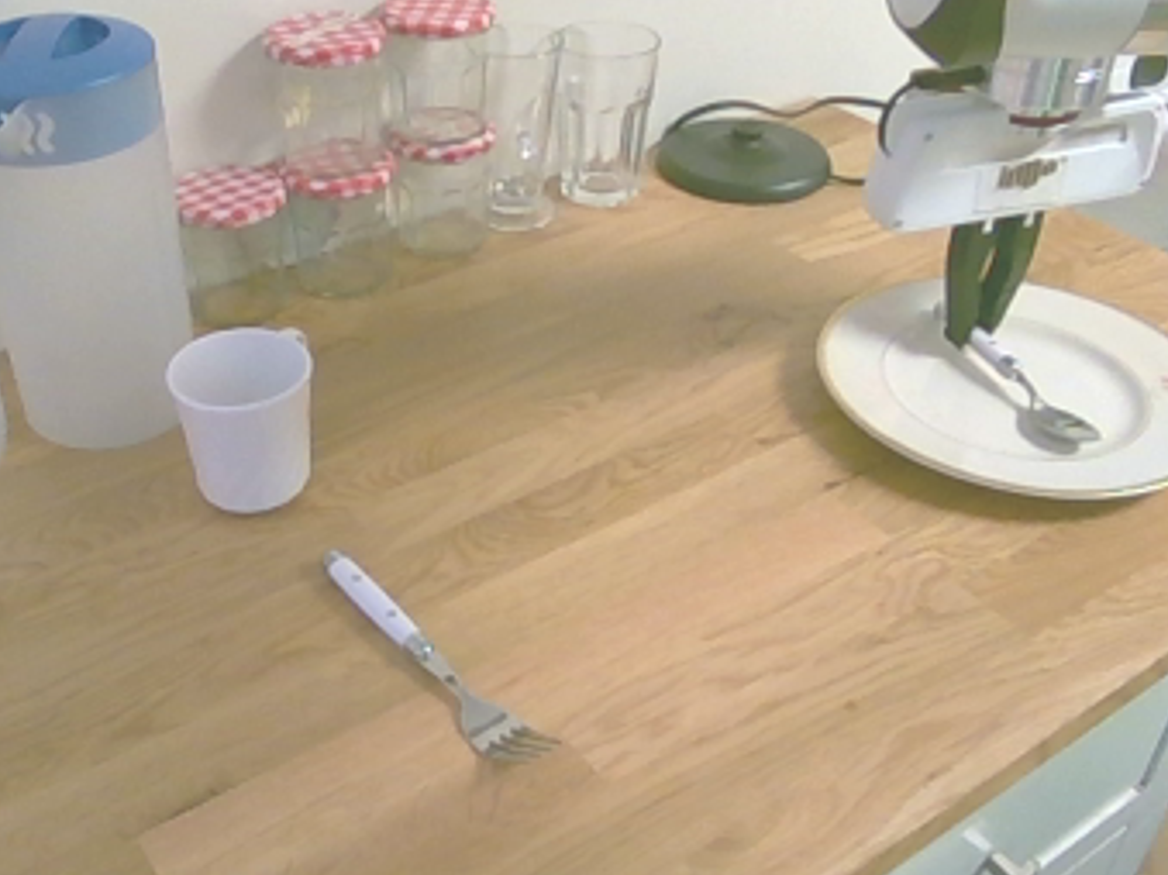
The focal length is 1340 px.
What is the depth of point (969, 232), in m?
0.854
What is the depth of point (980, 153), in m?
0.817
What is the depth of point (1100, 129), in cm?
83.7
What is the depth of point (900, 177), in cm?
80.4
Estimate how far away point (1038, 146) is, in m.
0.829
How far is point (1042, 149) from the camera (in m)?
0.831
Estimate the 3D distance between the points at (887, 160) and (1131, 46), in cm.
15.4
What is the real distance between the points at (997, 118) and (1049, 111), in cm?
3.0
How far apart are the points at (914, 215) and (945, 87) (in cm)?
7.6
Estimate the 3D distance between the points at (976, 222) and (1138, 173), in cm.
11.4
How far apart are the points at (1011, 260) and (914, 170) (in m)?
0.122
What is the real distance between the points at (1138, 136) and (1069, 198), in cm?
5.5
